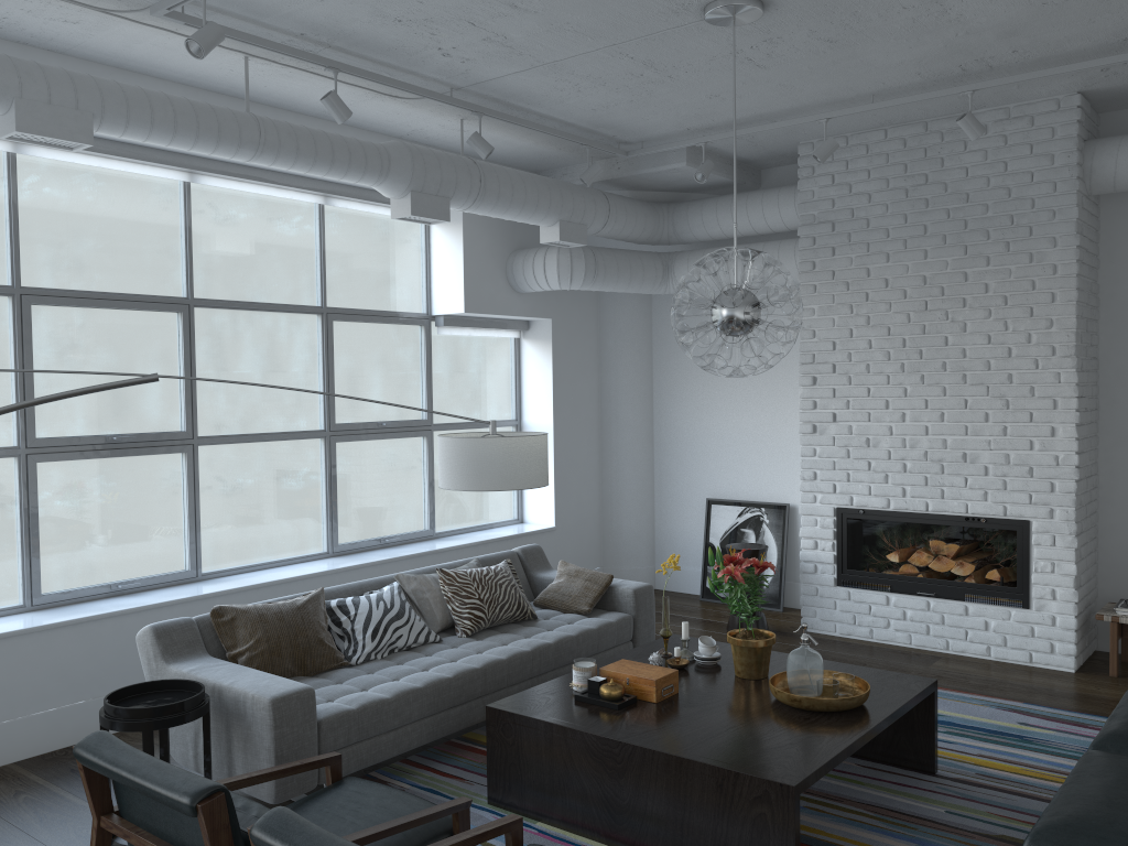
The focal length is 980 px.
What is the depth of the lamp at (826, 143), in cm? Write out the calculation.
Opposite edges: (826, 118), (820, 163)
Physical size ≈ 26.2 cm
Size in the image = sqrt((826 - 820)^2 + (163 - 118)^2) = 45 px
Distance = focal length * physical size / size in the image = 980 * 26.2 / 45 = 570.6 cm
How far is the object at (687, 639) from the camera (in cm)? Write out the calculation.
Opposite edges: (685, 620), (686, 658)
Physical size ≈ 17.4 cm
Size in the image = sqrt((686 - 685)^2 + (658 - 620)^2) = 38 px
Distance = focal length * physical size / size in the image = 980 * 17.4 / 38 = 448.7 cm
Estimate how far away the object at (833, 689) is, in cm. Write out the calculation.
Opposite edges: (771, 693), (870, 688)
Physical size ≈ 38.8 cm
Size in the image = sqrt((870 - 771)^2 + (693 - 688)^2) = 99 px
Distance = focal length * physical size / size in the image = 980 * 38.8 / 99 = 384.1 cm
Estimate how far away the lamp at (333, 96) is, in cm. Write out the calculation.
Opposite edges: (334, 70), (350, 118)
Physical size ≈ 23.3 cm
Size in the image = sqrt((350 - 334)^2 + (118 - 70)^2) = 51 px
Distance = focal length * physical size / size in the image = 980 * 23.3 / 51 = 447.7 cm
